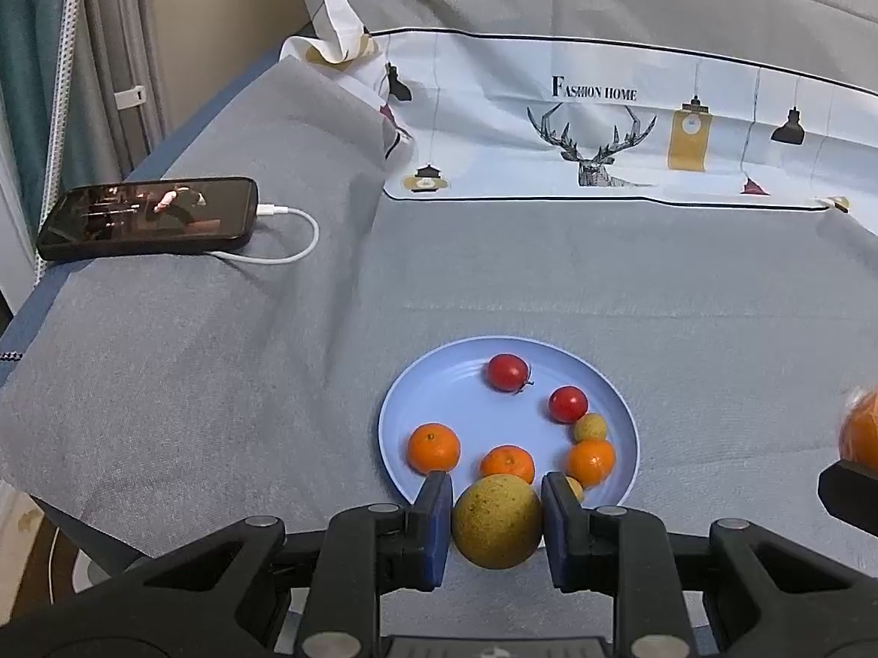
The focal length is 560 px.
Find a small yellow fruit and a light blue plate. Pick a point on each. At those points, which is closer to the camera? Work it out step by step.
Small yellow fruit: pixel (496, 513), depth ≈ 12.8 cm
Light blue plate: pixel (442, 387), depth ≈ 46.6 cm
Compare the depths: 12.8 < 46.6
Closer to the camera: small yellow fruit
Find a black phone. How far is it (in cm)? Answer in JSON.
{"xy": [166, 214], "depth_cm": 33.0}
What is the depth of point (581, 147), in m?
0.785
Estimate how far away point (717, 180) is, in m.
0.784
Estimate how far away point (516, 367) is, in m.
0.468
